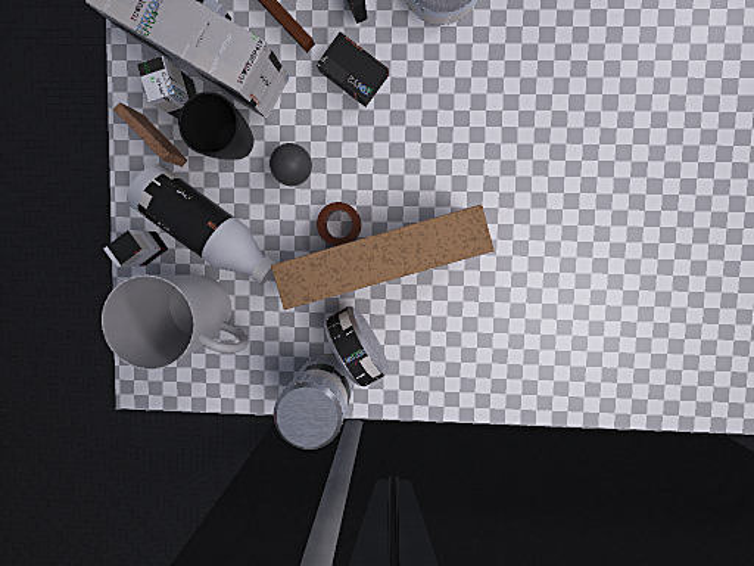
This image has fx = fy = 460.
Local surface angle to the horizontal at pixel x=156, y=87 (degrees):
0°
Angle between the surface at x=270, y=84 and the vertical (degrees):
0°
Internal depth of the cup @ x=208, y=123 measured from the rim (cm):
7 centimeters
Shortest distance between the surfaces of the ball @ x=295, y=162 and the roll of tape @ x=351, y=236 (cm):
4 centimeters
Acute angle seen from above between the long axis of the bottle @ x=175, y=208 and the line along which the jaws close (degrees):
36°
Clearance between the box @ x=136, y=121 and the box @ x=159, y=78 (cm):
3 centimeters
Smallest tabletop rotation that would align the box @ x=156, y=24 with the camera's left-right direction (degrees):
30°
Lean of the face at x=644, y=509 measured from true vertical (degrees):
0°
